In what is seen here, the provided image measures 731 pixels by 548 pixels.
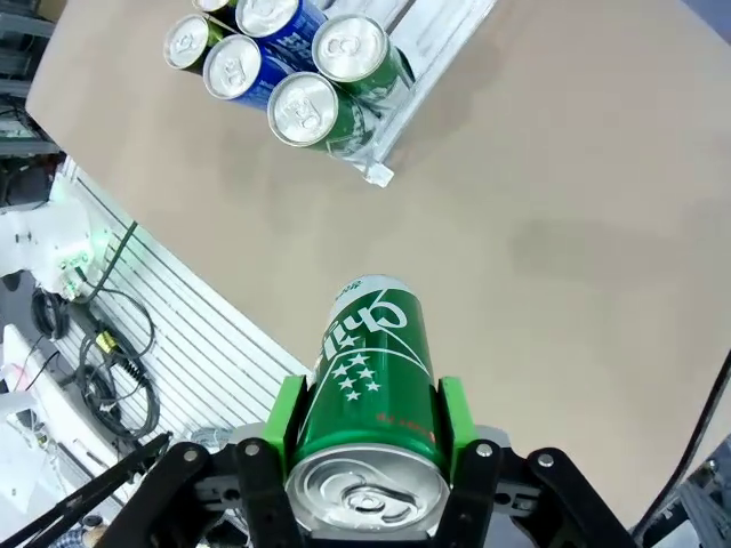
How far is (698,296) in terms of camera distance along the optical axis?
333 mm

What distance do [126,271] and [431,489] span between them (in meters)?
0.752

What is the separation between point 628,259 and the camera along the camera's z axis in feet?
1.147

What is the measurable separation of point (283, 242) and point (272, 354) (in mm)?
261

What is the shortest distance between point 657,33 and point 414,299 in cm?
39.4

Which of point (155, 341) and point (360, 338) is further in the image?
point (155, 341)

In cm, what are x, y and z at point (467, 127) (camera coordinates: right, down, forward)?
(9.9, -15.0, 36.6)

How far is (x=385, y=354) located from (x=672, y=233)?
36.7 centimetres

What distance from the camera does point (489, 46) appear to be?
340mm

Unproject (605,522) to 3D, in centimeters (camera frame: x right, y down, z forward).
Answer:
(5.7, 5.6, 7.3)

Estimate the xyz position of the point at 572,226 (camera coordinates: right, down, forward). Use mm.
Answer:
(201, -56, 359)

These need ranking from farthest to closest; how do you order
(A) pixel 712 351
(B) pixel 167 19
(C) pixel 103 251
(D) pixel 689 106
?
(C) pixel 103 251, (B) pixel 167 19, (A) pixel 712 351, (D) pixel 689 106

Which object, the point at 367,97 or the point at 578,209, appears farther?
the point at 578,209

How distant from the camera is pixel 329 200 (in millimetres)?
418

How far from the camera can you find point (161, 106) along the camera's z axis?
1.470 ft

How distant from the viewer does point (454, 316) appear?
41.0 cm

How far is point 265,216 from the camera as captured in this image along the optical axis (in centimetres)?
44.1

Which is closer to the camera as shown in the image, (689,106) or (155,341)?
(689,106)

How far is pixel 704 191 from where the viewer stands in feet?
1.016

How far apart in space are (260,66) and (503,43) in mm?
234

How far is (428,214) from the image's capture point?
0.395 metres

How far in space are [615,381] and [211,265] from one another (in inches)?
18.95

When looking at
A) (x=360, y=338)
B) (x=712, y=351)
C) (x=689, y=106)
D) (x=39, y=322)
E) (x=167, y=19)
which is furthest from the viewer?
(x=39, y=322)
